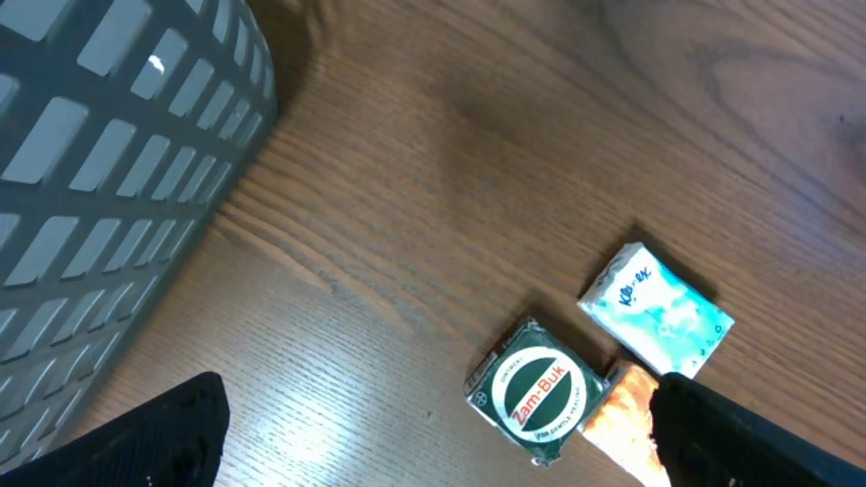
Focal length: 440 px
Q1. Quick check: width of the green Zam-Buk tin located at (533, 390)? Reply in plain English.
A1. About 0.07 m, judging by the image.

